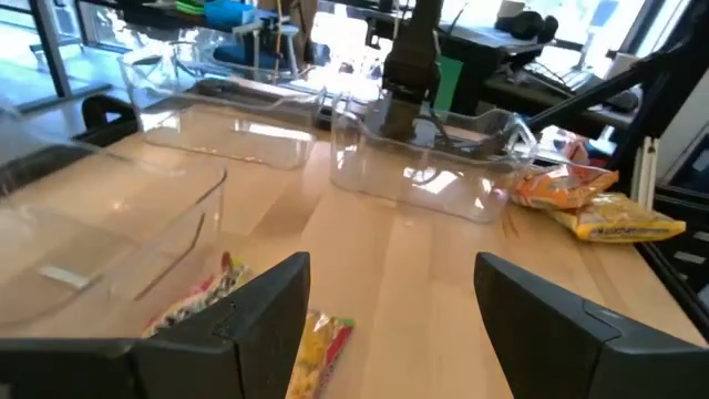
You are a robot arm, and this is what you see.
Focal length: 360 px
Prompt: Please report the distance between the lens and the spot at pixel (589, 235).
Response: About 45.4cm.

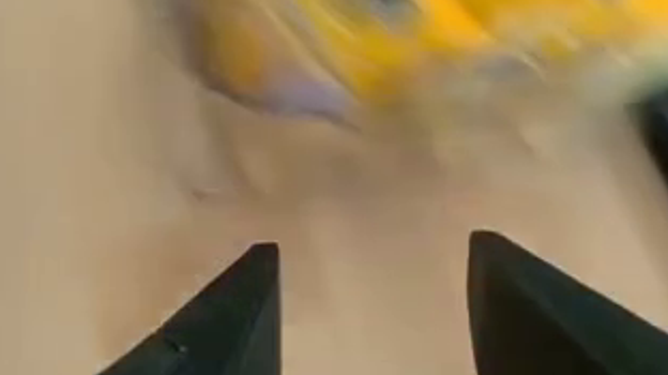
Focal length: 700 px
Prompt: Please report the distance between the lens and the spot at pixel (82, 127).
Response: About 27.9cm.

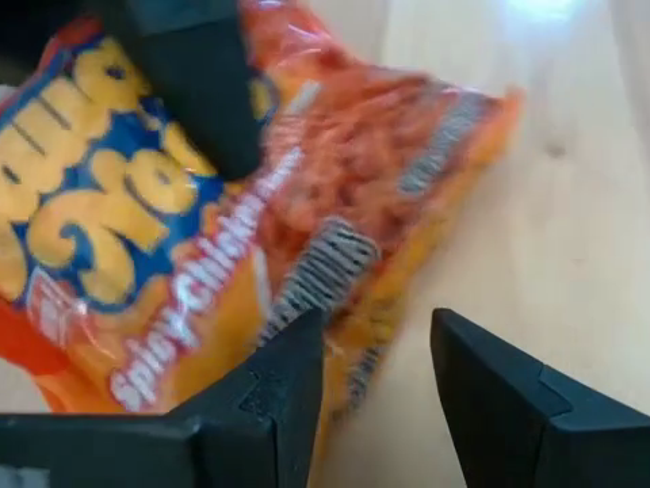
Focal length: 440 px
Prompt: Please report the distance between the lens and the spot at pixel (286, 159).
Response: About 12.0cm.

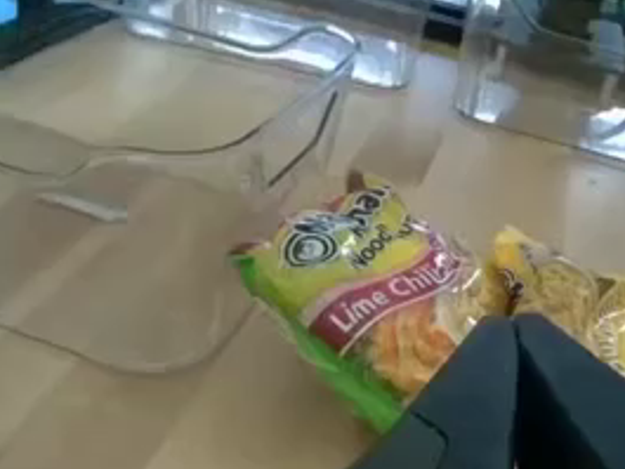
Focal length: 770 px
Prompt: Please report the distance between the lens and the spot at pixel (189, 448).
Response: About 29.2cm.

